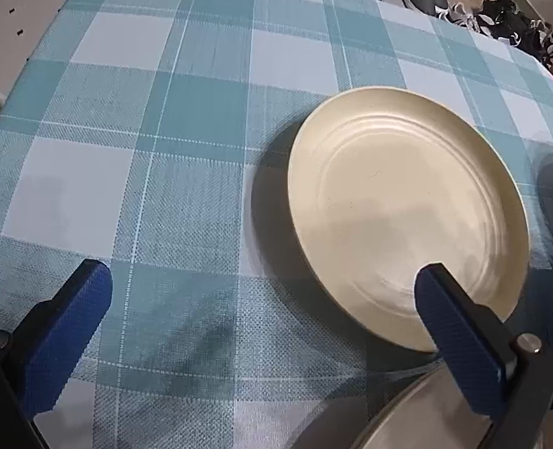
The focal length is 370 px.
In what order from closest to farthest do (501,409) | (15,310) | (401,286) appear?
(501,409)
(15,310)
(401,286)

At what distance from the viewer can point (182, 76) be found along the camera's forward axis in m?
0.30

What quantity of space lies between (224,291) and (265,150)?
11.8 cm

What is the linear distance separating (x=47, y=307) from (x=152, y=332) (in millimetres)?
143

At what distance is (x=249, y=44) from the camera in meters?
0.34

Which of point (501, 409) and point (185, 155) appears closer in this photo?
point (501, 409)

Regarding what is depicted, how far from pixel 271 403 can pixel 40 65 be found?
1.139 feet

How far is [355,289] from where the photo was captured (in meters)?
0.25

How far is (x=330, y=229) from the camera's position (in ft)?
0.89

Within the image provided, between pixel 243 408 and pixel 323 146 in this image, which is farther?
pixel 323 146

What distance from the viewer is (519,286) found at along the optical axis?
0.26 meters

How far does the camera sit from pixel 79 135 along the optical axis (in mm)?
255

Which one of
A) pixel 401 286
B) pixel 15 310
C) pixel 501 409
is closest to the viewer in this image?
pixel 501 409

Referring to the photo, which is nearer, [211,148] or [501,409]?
[501,409]

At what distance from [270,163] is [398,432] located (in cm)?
22.1

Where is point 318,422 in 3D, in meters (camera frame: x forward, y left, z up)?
(0.215, -0.028, -0.132)

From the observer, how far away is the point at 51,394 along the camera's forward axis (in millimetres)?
71

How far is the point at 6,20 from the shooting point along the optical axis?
3.089ft

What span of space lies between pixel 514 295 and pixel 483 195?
107mm

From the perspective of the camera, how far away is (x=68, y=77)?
27.3cm

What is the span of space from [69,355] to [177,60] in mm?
297

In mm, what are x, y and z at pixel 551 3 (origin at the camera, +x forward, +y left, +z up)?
(1722, -2075, 1476)

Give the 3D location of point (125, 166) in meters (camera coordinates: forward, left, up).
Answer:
(0.255, 0.113, 0.041)
